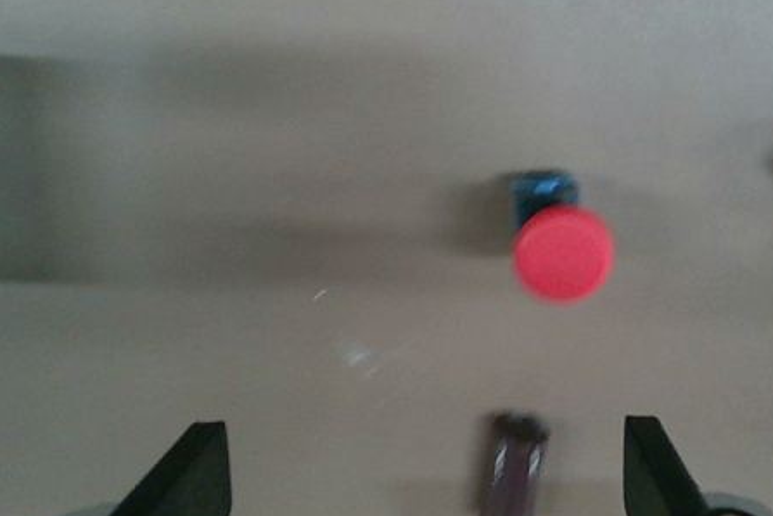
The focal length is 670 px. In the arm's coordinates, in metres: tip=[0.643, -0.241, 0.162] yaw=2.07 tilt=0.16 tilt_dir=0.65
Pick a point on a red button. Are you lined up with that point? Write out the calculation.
Red button: pixel (562, 253)
Spot straight below the gripper: (442, 221)
Offset right in the image ≈ 0.049 m
Offset up in the image ≈ 0.008 m (as if seen from straight overhead; perspective puts the point's pixel below the landing spot)
Image right, in the arm's axes = (cos(yaw), sin(yaw)) = (cos(2.07), sin(2.07)) = (-0.479, 0.878)
Image up, in the arm's axes = (-sin(yaw), cos(yaw)) = (-0.878, -0.479)
Move = offset right × image right + offset up × image up = 0.049 × (-0.479, 0.878) + 0.008 × (-0.878, -0.479) = (-0.030, 0.039) m
Target = tip + move = (0.643, -0.241) + (-0.030, 0.039) = (0.613, -0.202) m
Length of the move = √((-0.030)² + 0.039²) = 0.049 m
Lined up (within 0.02 m)? 0.049 ≥ 0.02, so no
